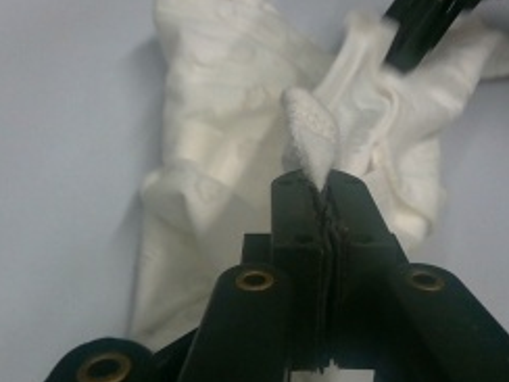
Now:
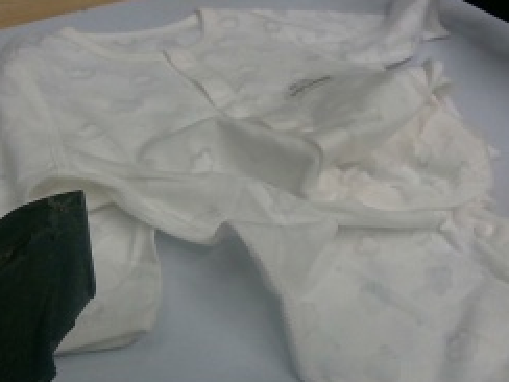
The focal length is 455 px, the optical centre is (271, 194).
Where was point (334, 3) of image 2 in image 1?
out of view
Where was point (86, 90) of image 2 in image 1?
out of view
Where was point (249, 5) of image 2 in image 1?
out of view
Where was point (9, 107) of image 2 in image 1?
out of view
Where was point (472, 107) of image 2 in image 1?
out of view
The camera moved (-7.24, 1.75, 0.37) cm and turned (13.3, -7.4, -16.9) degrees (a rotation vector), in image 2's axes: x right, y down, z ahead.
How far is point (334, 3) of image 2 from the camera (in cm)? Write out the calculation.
Same point in image 1: out of view, so can't triangulate
Depth ≈ 45.8 cm
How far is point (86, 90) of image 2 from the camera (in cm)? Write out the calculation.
Same point in image 1: out of view, so can't triangulate
Depth ≈ 27.9 cm
